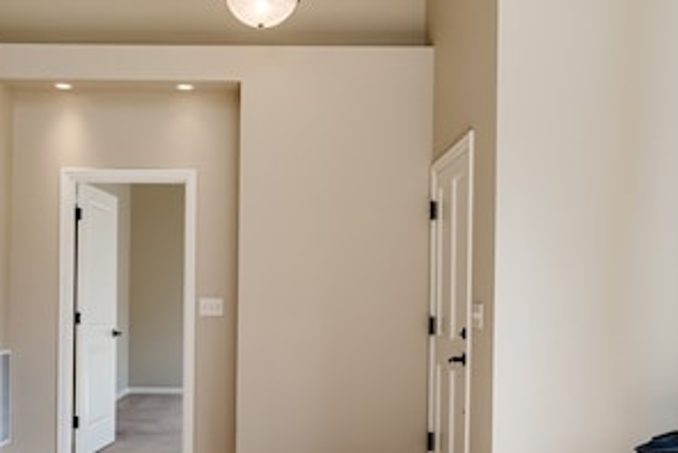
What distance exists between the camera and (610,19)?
3.88 metres

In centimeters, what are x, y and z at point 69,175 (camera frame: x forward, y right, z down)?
(576, -201, -38)

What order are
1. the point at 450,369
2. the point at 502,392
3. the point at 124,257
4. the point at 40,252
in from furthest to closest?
the point at 124,257
the point at 40,252
the point at 450,369
the point at 502,392

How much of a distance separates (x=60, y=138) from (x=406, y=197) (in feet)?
8.51

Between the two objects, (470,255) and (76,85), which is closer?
(470,255)

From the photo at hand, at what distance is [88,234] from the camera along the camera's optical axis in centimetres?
591

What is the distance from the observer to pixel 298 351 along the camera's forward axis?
5393 millimetres

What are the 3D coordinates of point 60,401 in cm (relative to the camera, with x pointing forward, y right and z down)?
(558, -207, 130)

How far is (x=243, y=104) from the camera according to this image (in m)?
5.47

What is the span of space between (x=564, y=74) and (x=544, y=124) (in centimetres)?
25

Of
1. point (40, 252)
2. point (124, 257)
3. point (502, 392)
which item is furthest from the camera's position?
point (124, 257)

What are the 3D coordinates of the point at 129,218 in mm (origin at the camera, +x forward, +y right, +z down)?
(10807, -2943, -101)

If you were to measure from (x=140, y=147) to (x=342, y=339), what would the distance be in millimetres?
2078

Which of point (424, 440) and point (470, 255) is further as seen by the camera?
point (424, 440)

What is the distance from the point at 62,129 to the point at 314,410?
279cm

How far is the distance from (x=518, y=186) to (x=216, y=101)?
2.82 meters

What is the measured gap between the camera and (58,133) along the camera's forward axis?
19.0 ft

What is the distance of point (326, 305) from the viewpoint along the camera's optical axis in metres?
5.43

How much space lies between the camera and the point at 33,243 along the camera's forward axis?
5.68 metres

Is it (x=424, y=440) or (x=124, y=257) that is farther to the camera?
(x=124, y=257)

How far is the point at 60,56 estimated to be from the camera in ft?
17.8

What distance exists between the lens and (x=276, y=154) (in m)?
5.49

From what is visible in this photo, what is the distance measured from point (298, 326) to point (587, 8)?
2.70 metres
